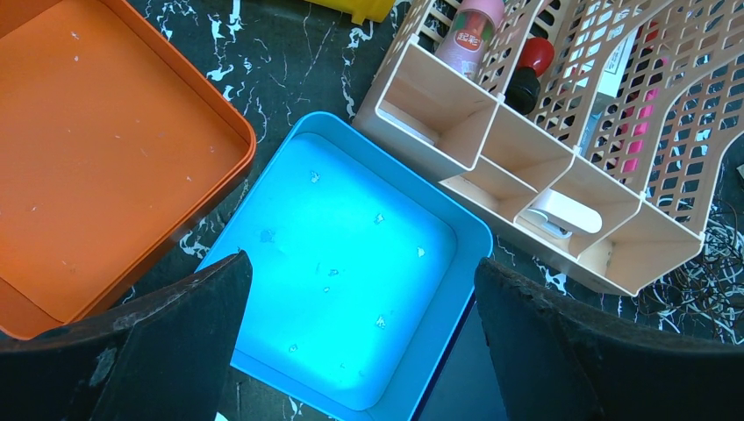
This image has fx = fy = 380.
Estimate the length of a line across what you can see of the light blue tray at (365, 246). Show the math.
True span: about 19.6 cm
Edges: (237, 210), (444, 348)
Apparent span = sqrt((444 - 237)^2 + (348 - 210)^2) = 249 px
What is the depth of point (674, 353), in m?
0.05
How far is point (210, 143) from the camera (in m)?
0.30
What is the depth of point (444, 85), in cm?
29.4
